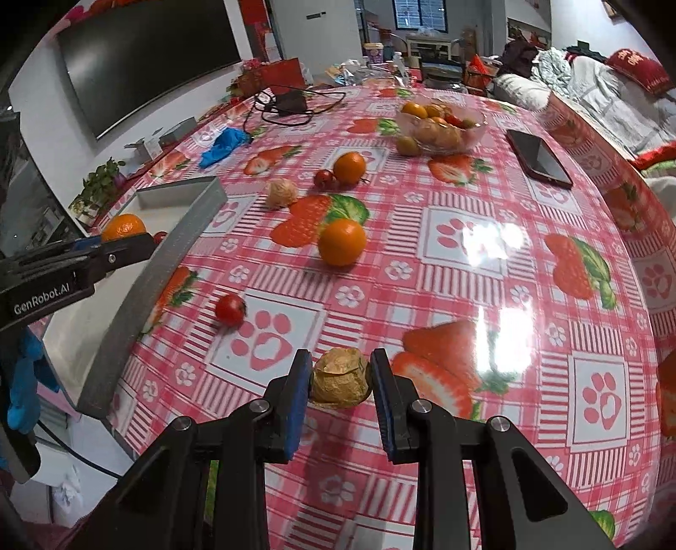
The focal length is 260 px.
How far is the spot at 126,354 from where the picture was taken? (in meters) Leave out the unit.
0.173

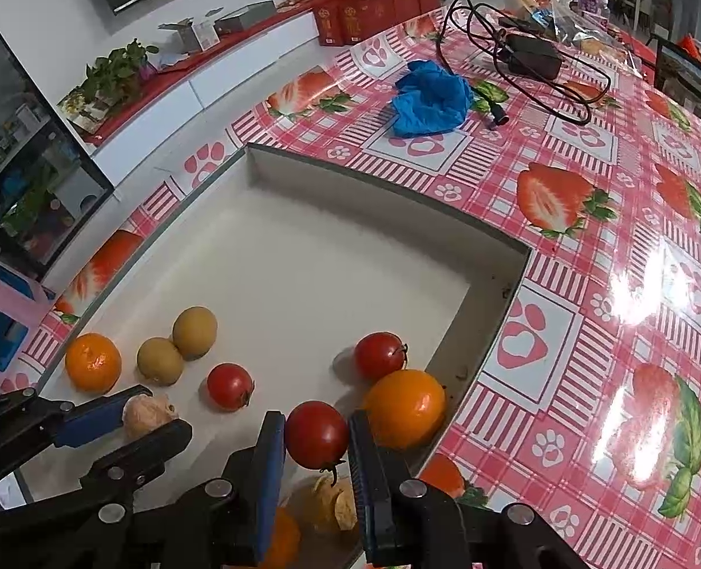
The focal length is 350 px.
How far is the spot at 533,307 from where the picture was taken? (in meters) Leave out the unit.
0.183

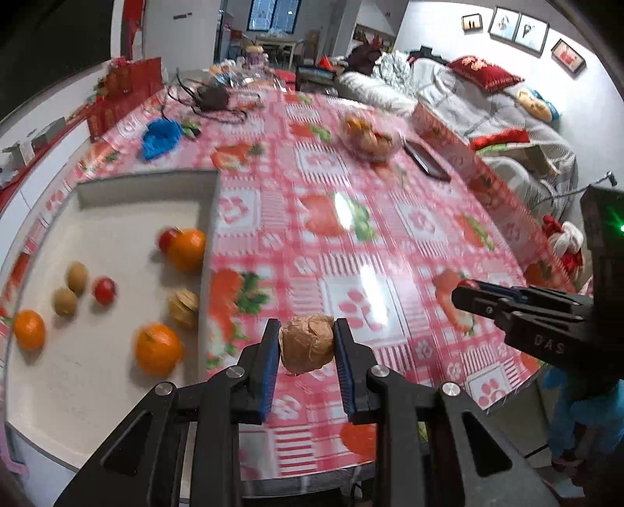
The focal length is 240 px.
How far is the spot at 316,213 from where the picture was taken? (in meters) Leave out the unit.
0.267

